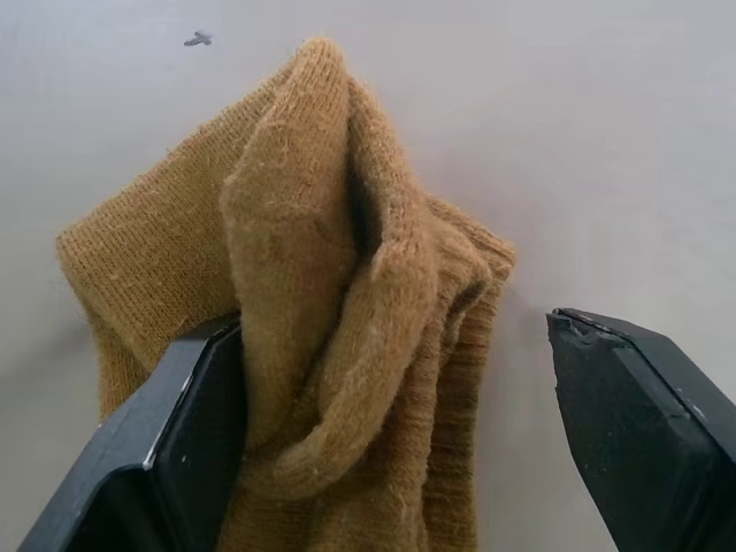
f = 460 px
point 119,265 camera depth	9.0 centimeters
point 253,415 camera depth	8.1 centimeters
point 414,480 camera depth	7.4 centimeters
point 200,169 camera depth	9.3 centimeters
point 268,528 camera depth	8.3 centimeters
